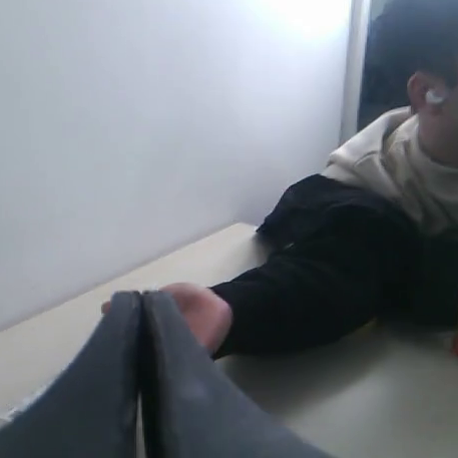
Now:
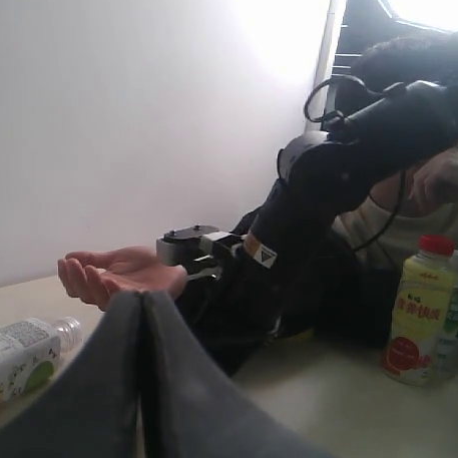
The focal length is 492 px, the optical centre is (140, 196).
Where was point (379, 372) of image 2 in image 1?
[452, 363]
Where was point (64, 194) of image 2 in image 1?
[99, 201]
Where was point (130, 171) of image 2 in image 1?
[165, 164]
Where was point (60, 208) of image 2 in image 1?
[97, 215]
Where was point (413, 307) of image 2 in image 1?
out of view
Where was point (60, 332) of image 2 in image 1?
hidden
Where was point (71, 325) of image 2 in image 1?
hidden
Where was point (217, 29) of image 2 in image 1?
out of view
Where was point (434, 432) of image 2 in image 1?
out of view
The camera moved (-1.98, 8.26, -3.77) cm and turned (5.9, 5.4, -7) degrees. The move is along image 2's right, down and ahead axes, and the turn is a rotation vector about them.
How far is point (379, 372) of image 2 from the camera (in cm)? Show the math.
Match in image 1: (452, 363)
Lens distortion: small
With the camera's turn undone = (452, 363) rotated by (-5.9, -5.4, 7) degrees = (377, 446)
Shift in y = 446 − 372 = 74 px
Pixels from centre = 446 − 196 = 250 px
Depth = (focal length × move down − pixels from centre × move ahead) / shift = (492 × 8.26 − 250 × (-3.77)) / 74 = (4063.92 − (-942.5)) / 74 = 5006.42 / 74 = 67.7 cm
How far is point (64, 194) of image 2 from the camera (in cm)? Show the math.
Match in image 1: (99, 201)
Lens distortion: small
With the camera's turn undone = (99, 201) rotated by (-5.9, -5.4, 7) degrees = (48, 244)
Shift in y = 244 − 194 = 50 px
Pixels from centre = 244 − 196 = 48 px
Depth = (focal length × move down − pixels from centre × move ahead) / shift = (492 × 8.26 − 48 × (-3.77)) / 50 = (4063.92 − (-180.96)) / 50 = 4244.88 / 50 = 84.9 cm
